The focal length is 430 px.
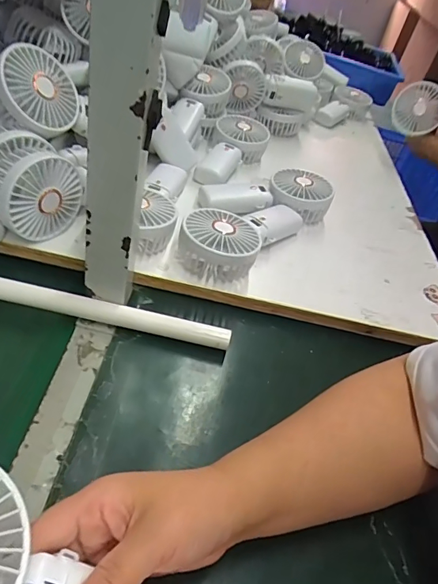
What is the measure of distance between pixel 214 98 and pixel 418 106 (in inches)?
15.20

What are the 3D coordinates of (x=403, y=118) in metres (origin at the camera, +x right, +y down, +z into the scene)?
(0.333, -0.314, 0.781)

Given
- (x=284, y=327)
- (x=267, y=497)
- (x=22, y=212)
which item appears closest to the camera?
(x=267, y=497)

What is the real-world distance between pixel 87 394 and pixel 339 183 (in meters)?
0.66

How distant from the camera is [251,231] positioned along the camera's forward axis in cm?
47.3

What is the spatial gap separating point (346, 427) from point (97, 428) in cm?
18.9

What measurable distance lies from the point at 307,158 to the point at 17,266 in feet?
2.01

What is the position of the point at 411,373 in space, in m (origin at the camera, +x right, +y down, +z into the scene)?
(0.155, 0.066, 0.349)

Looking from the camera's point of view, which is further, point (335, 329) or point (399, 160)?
point (399, 160)

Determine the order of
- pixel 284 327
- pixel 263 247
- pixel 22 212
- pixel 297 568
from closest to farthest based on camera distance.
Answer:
1. pixel 297 568
2. pixel 22 212
3. pixel 284 327
4. pixel 263 247

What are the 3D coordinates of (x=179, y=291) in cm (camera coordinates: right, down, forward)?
(-4.2, -0.1, 46.3)

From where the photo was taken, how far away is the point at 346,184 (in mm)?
853

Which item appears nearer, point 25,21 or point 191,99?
point 25,21

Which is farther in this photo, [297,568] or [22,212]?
[22,212]

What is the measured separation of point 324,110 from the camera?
0.90 m

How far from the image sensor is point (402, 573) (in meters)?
0.32

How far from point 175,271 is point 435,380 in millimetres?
267

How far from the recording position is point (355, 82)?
99.7cm

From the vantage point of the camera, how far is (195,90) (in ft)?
2.10

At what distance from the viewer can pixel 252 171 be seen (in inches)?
26.57

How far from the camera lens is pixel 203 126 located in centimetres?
67.1

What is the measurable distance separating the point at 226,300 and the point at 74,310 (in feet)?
0.51

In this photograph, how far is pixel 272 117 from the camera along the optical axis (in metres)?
0.76
